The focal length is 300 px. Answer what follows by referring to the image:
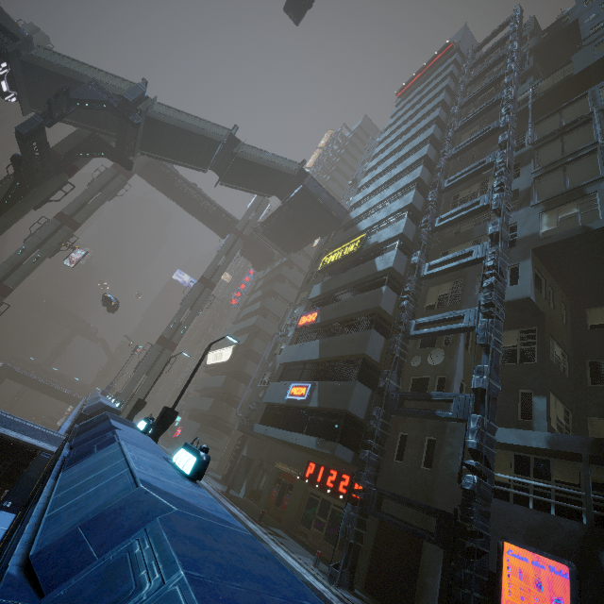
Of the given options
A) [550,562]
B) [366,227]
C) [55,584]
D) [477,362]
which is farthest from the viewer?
[366,227]

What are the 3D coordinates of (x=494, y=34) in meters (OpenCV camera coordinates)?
(19.81, -27.46, 31.00)

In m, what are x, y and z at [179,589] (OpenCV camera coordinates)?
(-0.64, 1.51, 1.59)

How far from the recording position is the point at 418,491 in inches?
493

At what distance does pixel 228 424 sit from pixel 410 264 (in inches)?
1138

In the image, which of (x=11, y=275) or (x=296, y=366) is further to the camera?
(x=11, y=275)

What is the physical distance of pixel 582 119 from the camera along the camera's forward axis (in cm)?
1734

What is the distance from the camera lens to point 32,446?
1143 centimetres

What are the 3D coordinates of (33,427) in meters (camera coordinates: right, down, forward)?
(-12.76, 5.94, 14.35)

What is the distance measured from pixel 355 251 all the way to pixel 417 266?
20.0ft

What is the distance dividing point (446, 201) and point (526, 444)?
1834 cm

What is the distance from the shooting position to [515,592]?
29.0ft

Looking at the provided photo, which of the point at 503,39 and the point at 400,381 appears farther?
the point at 503,39

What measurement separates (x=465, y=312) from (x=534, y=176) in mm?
10708

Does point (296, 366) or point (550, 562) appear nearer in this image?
point (550, 562)

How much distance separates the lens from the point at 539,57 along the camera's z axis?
2653 cm

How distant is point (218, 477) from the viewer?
27.9 m

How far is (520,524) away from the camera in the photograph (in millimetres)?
9539

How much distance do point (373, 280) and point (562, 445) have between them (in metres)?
12.2

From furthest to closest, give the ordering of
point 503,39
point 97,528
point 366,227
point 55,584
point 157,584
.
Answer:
point 503,39, point 366,227, point 97,528, point 55,584, point 157,584

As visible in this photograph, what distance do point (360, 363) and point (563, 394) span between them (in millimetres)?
8909

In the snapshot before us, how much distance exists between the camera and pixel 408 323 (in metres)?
15.9

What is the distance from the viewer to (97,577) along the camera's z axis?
196 centimetres
